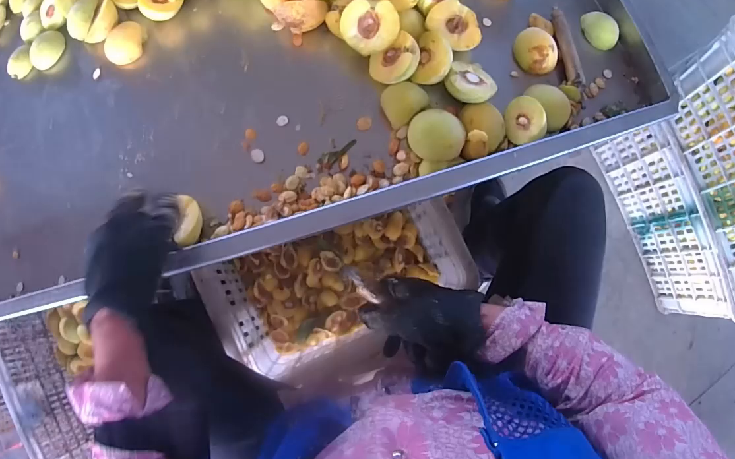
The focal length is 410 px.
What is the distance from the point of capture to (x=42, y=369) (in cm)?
61.5

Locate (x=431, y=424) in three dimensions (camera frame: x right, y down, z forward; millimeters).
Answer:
(49, 143, 271)

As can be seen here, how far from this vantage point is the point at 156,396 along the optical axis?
284 millimetres

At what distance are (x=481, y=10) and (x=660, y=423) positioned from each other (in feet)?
1.652

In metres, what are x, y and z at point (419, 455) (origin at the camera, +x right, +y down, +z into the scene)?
(0.038, 0.156, 0.247)

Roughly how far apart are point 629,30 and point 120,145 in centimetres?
68.4

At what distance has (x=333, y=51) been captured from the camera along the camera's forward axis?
45.3cm

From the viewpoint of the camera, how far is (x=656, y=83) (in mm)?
416

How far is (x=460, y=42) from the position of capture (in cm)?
41.4

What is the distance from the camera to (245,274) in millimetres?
690

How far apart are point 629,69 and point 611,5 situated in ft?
0.310

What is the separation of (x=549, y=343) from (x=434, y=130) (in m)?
0.234

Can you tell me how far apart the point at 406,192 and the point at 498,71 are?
0.687 ft

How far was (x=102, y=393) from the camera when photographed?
0.248 meters

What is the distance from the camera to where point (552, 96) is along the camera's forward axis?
0.412m

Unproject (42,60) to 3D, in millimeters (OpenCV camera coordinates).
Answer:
(-460, -234, 398)

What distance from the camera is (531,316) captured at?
14.11 inches
